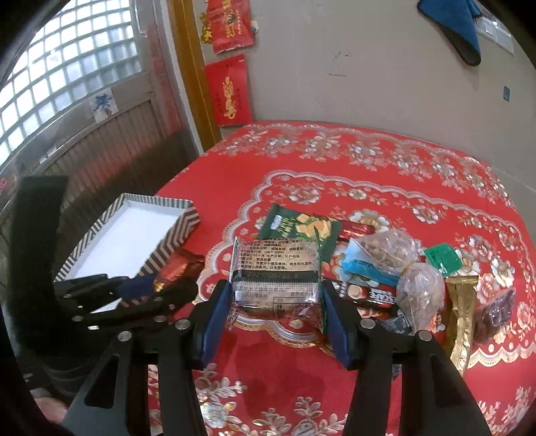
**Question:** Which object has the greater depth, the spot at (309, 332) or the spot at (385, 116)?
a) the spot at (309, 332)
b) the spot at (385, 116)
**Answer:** b)

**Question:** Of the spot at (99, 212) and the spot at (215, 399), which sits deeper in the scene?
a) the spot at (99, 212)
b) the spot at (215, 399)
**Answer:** a)

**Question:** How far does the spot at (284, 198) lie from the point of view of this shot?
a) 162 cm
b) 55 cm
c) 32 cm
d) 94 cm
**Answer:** c)

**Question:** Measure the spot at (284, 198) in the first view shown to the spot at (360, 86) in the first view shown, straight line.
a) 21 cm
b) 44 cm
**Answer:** b)

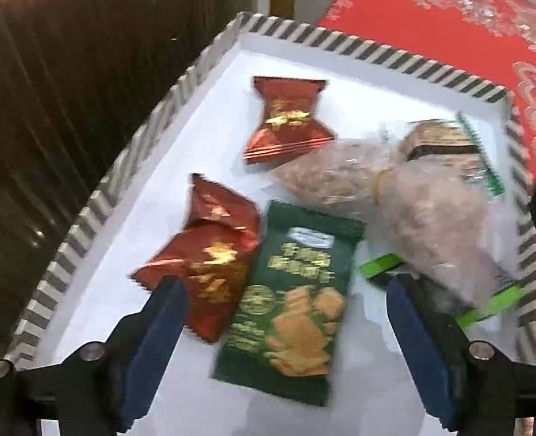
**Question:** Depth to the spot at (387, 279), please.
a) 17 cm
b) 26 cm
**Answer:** a)

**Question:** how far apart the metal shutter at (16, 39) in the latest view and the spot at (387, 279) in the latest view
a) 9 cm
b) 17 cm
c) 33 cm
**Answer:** c)

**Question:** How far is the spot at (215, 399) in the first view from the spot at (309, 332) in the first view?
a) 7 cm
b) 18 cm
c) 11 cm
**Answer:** c)

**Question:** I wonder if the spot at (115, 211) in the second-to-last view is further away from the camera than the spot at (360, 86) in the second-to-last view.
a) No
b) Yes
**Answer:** a)

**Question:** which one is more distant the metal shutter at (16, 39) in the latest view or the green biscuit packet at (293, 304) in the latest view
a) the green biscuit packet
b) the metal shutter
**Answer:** b)

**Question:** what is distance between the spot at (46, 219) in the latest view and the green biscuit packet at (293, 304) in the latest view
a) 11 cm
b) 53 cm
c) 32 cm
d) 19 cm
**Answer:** c)

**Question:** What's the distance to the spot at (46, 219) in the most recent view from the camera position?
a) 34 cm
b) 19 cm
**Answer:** a)

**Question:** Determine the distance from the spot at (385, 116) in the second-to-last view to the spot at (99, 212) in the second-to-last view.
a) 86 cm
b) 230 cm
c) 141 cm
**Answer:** a)

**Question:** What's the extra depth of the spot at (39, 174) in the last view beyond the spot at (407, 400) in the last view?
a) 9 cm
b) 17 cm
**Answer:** b)

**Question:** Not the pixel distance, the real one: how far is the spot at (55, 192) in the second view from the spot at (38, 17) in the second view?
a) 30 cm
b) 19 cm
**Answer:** b)

